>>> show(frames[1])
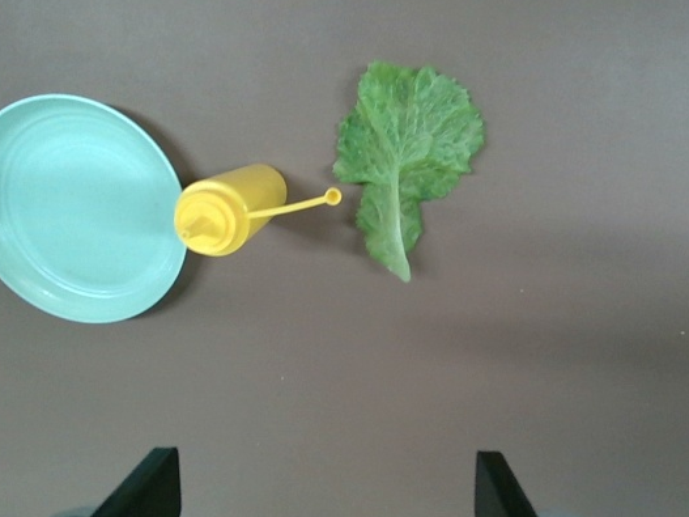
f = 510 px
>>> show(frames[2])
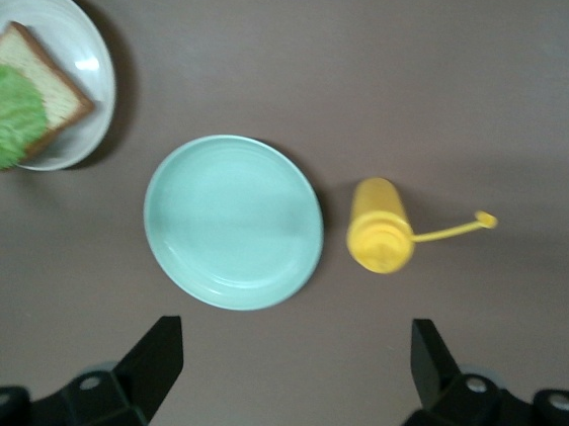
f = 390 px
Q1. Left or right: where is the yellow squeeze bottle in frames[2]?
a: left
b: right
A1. b

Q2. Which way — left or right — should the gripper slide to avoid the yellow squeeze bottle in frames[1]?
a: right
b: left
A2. a

